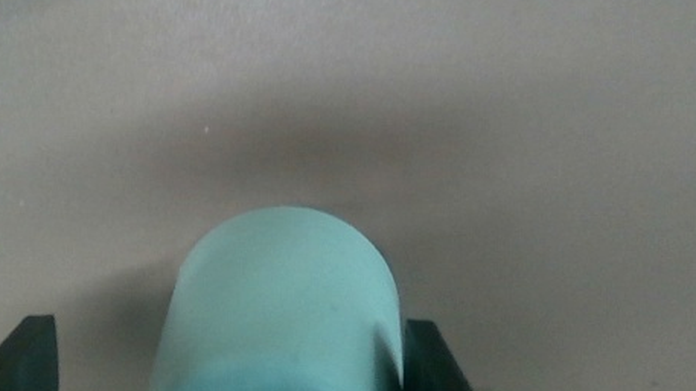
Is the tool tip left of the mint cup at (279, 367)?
yes

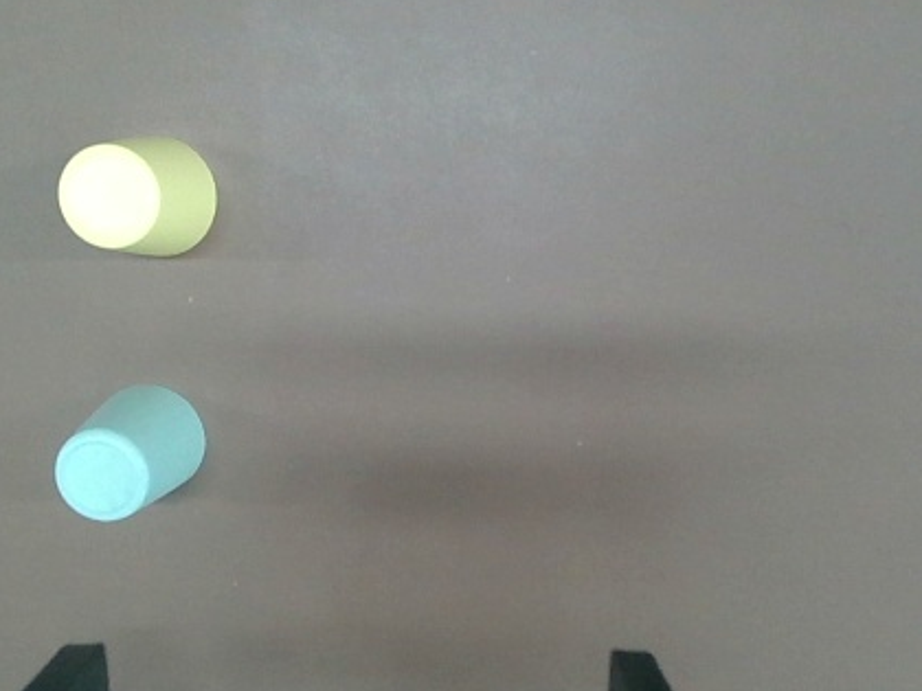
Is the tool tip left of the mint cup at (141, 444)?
no

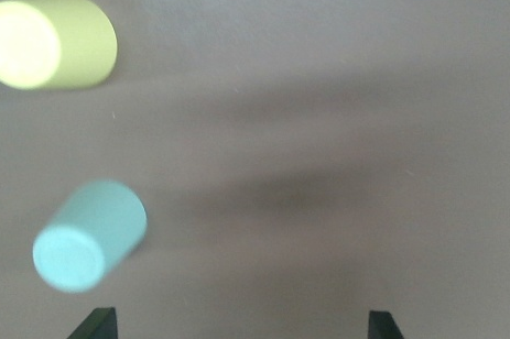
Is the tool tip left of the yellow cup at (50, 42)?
no

